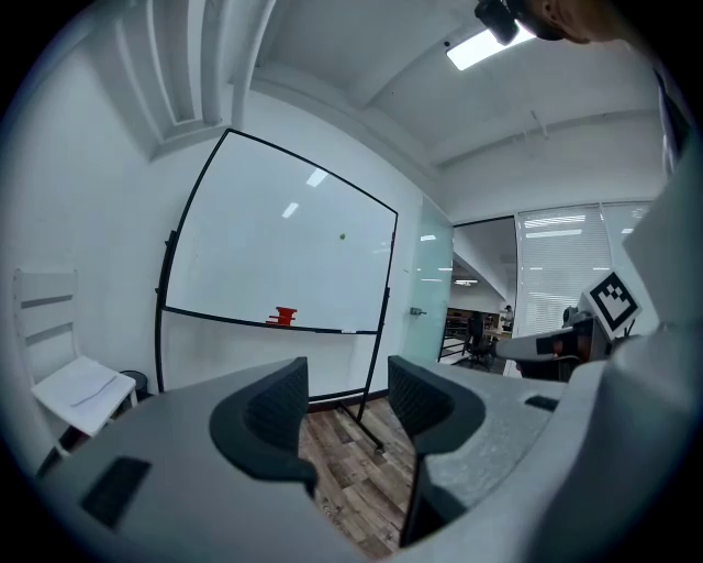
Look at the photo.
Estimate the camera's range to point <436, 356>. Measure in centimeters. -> Somewhere near 201.3 centimeters.
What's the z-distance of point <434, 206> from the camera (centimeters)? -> Roughly 197.9 centimeters.
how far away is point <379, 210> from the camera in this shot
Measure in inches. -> Close to 43.2 inches.
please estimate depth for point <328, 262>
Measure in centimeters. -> 89.5 centimeters.
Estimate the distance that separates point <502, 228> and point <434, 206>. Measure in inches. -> The distance is about 49.4 inches.
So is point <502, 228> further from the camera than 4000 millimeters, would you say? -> no
